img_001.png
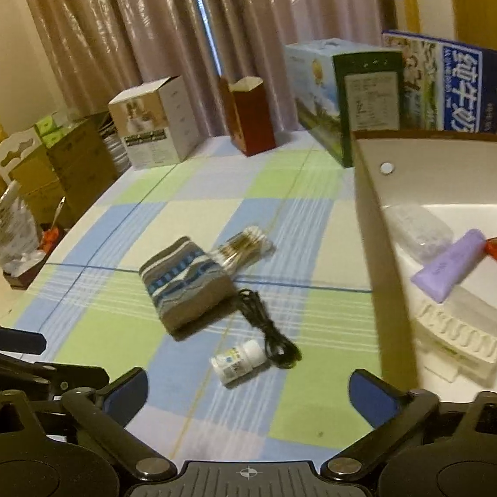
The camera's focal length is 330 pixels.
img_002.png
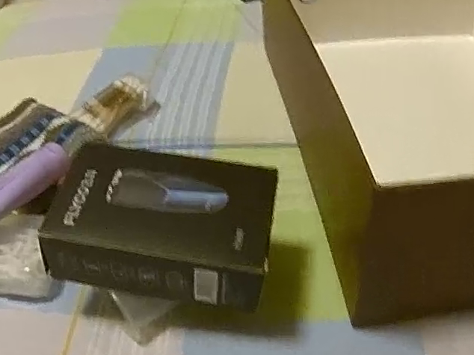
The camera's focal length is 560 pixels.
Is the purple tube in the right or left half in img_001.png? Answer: right
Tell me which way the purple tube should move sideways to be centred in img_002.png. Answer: right
